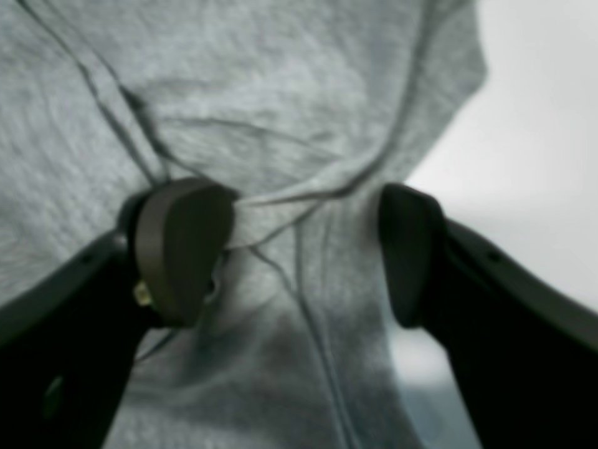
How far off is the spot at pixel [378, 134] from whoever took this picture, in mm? Roughly 107 mm from the viewpoint.
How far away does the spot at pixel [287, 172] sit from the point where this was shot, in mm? 111 mm from the camera.
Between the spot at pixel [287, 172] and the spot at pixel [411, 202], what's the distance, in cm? Roughly 4.1 cm.
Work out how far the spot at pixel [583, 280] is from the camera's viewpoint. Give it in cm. I'd estimate 11.3 cm.
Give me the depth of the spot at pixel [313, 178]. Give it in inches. Estimated at 4.3 in.
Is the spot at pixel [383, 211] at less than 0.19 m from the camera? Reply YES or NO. YES
